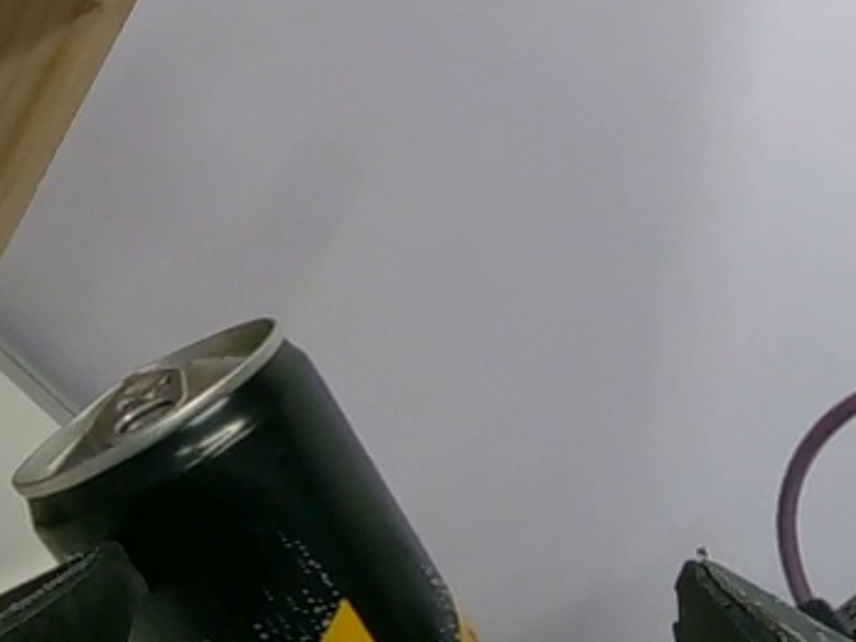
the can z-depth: 15.8 cm
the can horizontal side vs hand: Left
